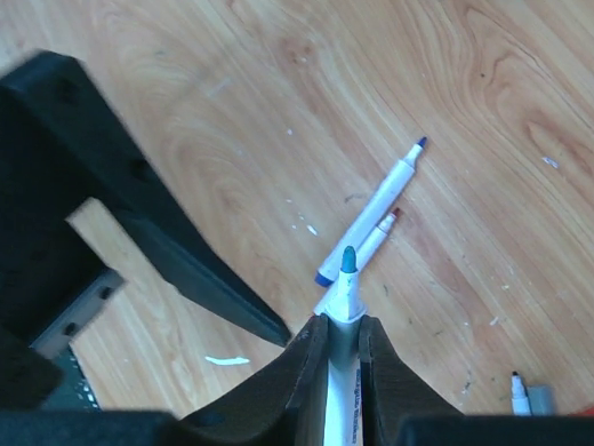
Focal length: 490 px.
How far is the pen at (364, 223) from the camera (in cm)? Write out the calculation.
Physical size ≈ 11.2 cm
Edges: (320, 284), (426, 139)
Size in the image = sqrt((426 - 320)^2 + (284 - 139)^2) = 180 px
Depth = focal length * physical size / size in the image = 490 * 11.2 / 180 = 30.5 cm
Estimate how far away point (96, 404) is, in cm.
36.4
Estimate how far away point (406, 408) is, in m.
0.079
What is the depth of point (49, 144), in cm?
16.7
